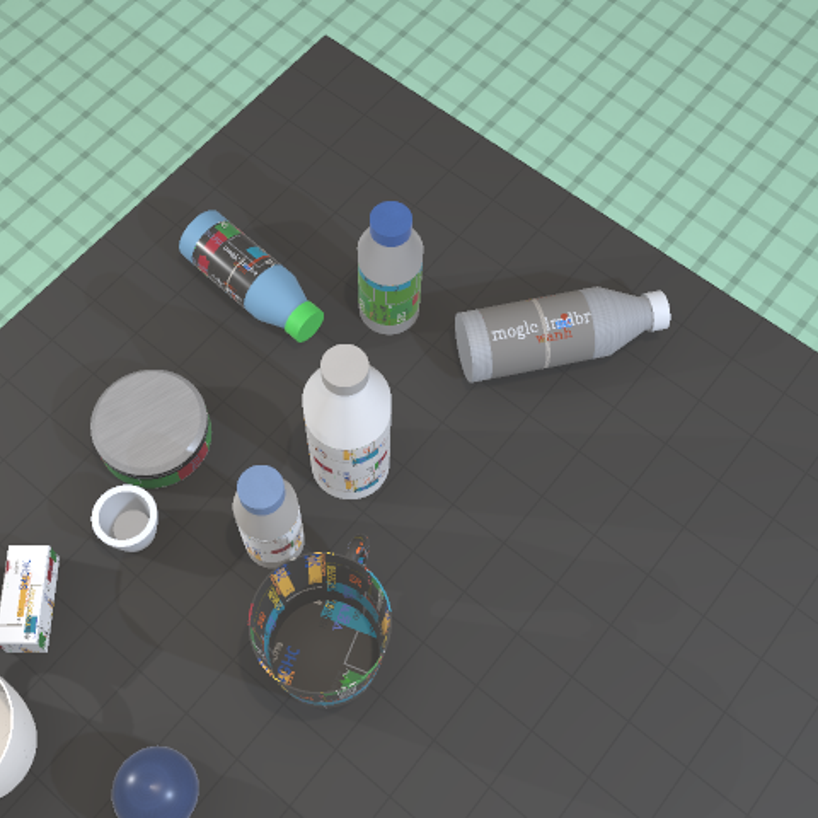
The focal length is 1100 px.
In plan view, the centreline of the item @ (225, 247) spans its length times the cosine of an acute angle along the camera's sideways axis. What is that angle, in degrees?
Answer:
43°
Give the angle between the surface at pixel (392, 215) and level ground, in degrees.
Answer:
0°
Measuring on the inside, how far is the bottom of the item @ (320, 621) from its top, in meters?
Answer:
0.088 meters
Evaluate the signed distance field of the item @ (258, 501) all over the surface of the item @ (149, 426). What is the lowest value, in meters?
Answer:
0.059 meters
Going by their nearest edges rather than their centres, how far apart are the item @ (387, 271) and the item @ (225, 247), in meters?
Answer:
0.030 meters
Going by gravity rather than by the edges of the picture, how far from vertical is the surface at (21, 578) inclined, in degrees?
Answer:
90°
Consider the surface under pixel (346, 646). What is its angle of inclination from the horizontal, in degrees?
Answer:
0°
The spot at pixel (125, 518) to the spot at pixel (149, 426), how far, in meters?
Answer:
0.069 meters
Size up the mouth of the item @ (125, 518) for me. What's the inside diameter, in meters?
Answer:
0.036 meters
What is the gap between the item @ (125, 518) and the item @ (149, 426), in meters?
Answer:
0.010 meters
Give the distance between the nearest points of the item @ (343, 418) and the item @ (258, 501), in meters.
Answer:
0.030 meters
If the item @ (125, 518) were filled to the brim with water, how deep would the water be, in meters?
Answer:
0.026 meters
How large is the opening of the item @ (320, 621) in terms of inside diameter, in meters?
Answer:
0.087 meters
